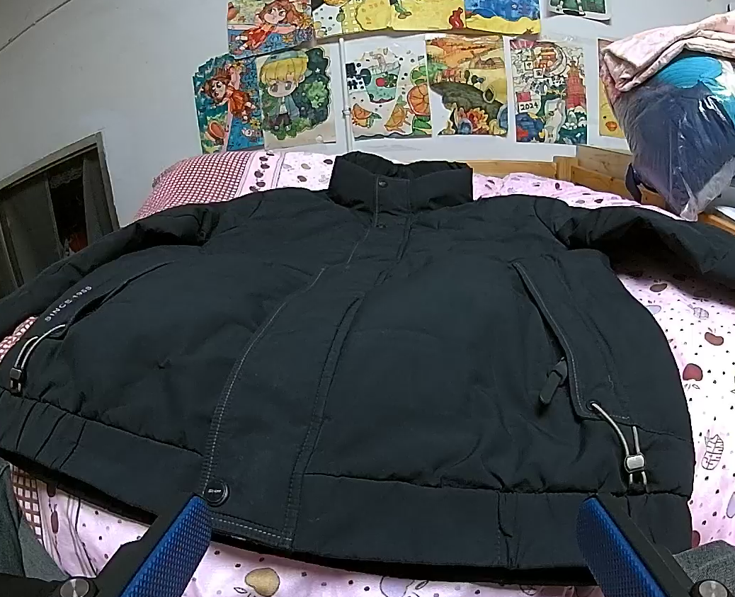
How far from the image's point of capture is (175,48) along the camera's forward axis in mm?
1329

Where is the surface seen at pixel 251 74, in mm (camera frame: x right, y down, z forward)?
(-408, -805, 1361)

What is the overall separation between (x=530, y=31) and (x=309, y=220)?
1171 mm

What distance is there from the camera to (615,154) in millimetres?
1020

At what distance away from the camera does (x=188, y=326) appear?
265 mm

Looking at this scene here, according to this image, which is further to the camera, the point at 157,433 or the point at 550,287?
the point at 550,287

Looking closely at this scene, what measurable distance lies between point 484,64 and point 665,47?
778 mm

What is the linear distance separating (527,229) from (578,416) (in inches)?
13.80

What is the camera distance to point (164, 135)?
4.829 ft

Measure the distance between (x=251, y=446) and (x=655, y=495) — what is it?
21.7cm

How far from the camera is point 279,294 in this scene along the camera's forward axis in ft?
1.043

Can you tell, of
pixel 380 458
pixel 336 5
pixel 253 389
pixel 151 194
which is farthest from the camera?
pixel 336 5

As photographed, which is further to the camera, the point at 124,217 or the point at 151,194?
the point at 124,217

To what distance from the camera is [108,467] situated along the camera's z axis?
203 millimetres

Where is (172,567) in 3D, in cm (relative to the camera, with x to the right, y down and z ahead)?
(-4.6, 5.9, 7.8)

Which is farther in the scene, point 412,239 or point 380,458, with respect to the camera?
point 412,239

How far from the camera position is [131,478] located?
0.201 metres

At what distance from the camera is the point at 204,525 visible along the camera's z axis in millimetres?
99

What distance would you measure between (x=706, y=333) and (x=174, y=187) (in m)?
0.846

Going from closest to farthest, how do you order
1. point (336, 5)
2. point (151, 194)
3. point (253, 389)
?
point (253, 389)
point (151, 194)
point (336, 5)

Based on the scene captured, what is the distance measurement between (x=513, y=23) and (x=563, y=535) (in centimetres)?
151.7

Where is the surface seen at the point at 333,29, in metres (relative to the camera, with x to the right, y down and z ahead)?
(-0.123, -0.921, 1.275)

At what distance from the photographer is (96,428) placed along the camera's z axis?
0.217 metres
